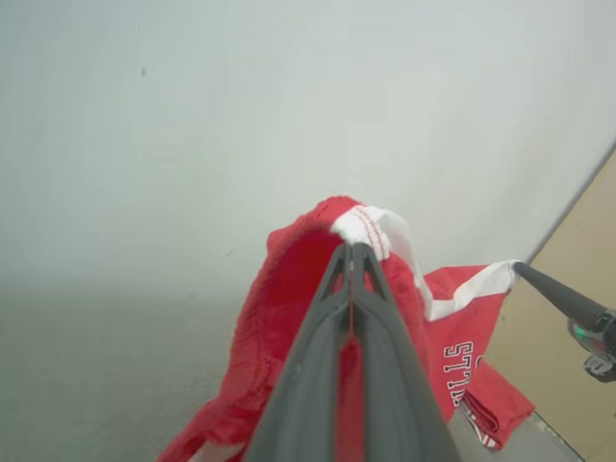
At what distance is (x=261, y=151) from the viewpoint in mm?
511

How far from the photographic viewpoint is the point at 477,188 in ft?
2.382

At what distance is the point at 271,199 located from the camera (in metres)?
0.560

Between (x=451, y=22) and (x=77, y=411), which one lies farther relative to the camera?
(x=451, y=22)

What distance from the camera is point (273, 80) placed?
18.49 inches

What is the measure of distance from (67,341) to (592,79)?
109.0 centimetres

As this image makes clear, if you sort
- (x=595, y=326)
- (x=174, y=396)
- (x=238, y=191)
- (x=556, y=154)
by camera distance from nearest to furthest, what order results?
(x=595, y=326)
(x=174, y=396)
(x=238, y=191)
(x=556, y=154)

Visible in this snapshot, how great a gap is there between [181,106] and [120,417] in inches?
14.34

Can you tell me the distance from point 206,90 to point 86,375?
36.1 cm

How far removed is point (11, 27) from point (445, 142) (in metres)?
0.687

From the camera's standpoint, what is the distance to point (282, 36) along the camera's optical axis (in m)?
0.446

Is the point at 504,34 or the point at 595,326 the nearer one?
the point at 595,326

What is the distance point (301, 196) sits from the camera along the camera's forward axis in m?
0.585

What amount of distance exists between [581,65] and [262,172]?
0.762 m

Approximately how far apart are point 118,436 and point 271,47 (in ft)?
1.574

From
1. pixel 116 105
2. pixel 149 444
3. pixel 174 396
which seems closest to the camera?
pixel 149 444

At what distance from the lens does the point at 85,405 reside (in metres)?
0.283

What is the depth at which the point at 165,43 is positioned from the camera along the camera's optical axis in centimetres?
39.7

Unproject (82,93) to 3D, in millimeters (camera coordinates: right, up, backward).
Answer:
(-257, 157, -383)

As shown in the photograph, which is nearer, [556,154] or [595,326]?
[595,326]

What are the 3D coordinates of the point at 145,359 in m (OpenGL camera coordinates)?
(-0.179, -0.143, -0.357)

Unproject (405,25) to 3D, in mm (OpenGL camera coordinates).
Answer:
(161, 341, -504)

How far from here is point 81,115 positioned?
0.392 metres
